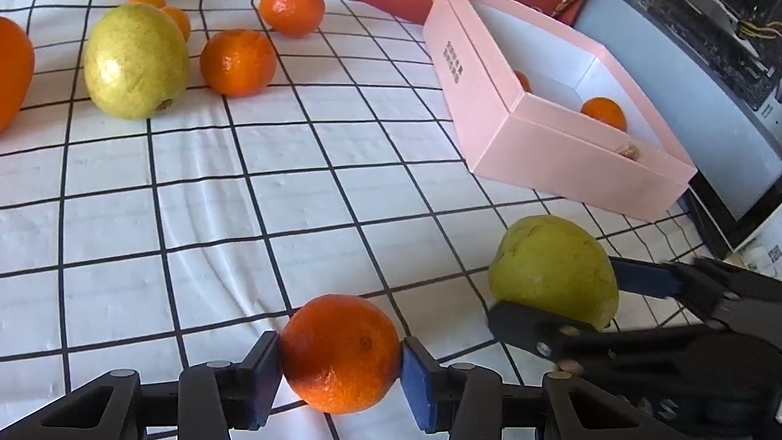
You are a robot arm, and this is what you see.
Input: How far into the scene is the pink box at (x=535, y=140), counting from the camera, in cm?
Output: roughly 24.8 cm
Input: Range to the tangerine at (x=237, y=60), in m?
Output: roughly 0.233 m
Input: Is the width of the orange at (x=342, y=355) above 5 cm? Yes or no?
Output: no
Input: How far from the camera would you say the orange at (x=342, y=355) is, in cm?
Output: roughly 12.9 cm
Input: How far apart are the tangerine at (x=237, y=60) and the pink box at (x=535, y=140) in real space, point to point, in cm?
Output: roughly 18.4 cm
